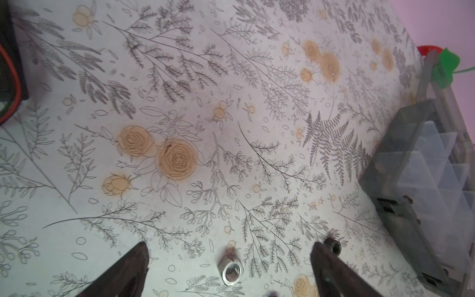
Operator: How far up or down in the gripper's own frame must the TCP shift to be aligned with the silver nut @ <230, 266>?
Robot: down: 88 millimeters
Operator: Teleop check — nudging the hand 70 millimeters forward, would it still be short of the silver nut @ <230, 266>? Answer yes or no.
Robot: no
